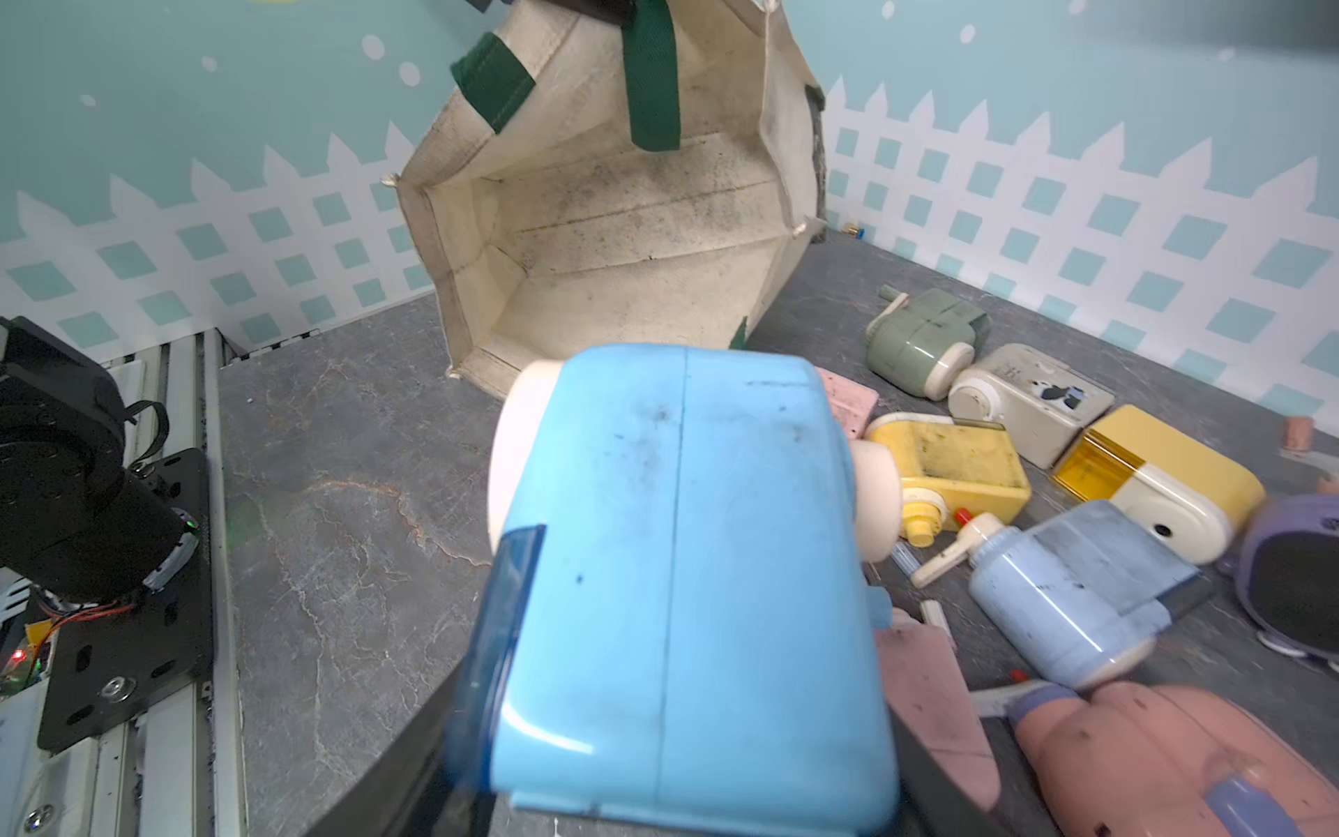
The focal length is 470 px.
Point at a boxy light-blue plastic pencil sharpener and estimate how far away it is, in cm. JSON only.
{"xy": [671, 692], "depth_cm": 5.9}
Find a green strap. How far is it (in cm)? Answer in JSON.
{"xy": [504, 91], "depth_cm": 26.7}
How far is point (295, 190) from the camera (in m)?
0.506
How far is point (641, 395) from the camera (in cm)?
9.2
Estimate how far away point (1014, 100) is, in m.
0.485
